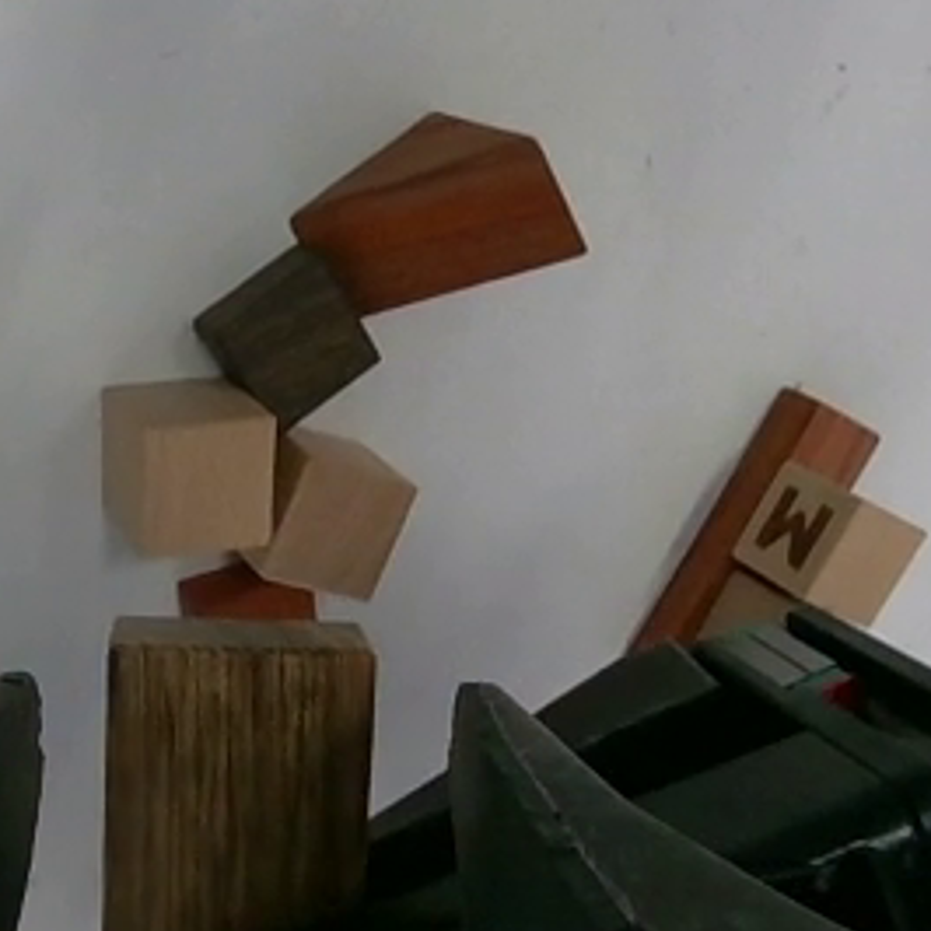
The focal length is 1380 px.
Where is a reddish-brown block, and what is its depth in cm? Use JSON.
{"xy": [460, 208], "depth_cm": 29.1}
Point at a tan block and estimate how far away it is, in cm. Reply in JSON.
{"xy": [187, 446], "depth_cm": 28.4}
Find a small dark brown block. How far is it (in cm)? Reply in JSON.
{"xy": [288, 341], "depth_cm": 30.1}
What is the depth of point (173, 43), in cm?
28.1
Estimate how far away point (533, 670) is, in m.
0.386
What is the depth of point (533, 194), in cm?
28.5
